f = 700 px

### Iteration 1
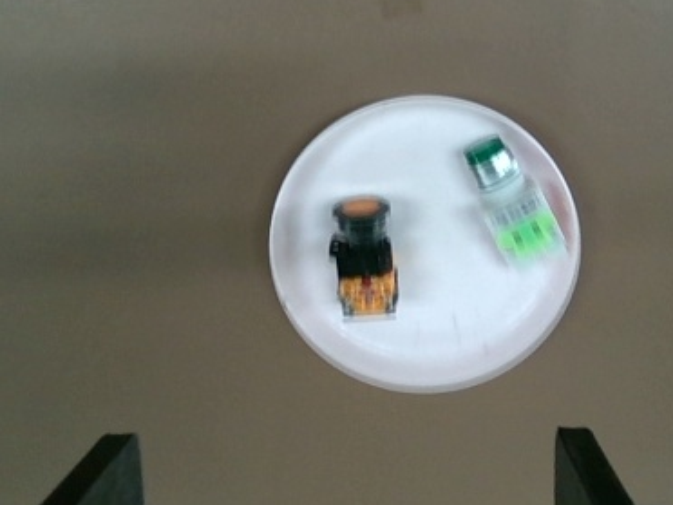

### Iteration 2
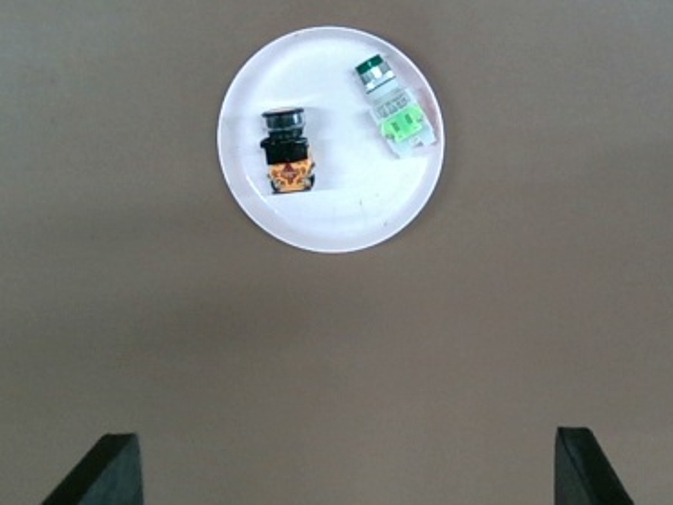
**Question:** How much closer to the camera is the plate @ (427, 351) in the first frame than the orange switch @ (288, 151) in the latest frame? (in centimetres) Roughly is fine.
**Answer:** 12 centimetres

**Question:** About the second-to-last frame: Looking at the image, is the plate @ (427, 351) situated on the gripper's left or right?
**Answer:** right

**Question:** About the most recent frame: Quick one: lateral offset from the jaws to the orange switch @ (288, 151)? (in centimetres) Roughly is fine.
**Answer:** 8 centimetres to the left

